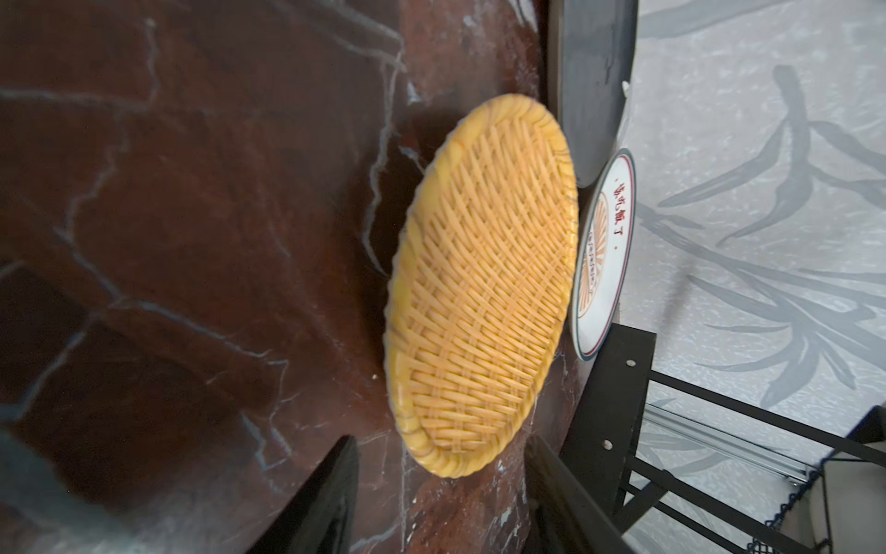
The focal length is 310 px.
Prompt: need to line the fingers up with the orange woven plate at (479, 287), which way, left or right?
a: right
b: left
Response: a

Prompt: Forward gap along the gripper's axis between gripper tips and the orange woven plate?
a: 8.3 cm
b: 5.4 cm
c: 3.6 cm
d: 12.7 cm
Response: a

